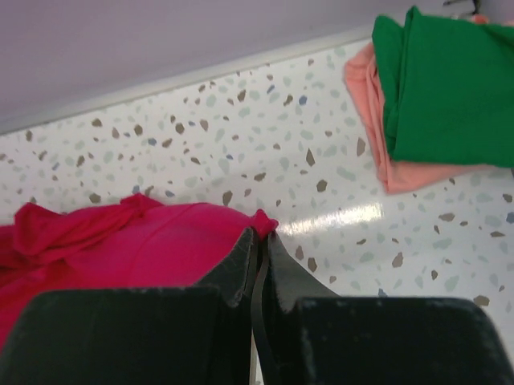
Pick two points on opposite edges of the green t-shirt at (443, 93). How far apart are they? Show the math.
Physical size: about 19.0 cm
Edges: (443, 18), (443, 163)
Size in the image = 163 - 18 = 145 px
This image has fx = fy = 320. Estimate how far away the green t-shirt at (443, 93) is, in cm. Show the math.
Distance from the camera = focal length * physical size / size in the image = 320 * 19.0 / 145 = 41.9 cm
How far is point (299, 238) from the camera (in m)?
0.451
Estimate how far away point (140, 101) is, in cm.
52.0
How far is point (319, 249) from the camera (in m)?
0.446
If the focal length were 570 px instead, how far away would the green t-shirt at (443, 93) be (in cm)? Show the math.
Distance from the camera = focal length * physical size / size in the image = 570 * 19.0 / 145 = 74.7 cm
